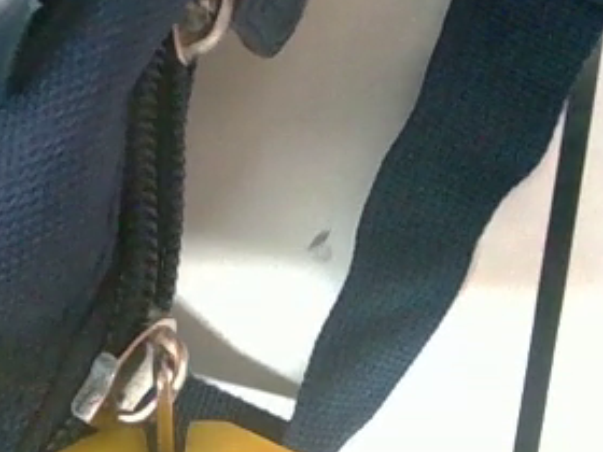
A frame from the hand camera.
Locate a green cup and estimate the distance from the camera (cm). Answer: This photo doesn't show any green cup.
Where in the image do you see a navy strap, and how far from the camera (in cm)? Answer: (481,110), 14.2cm
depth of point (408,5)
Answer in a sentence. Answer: I'd say 14.6cm.
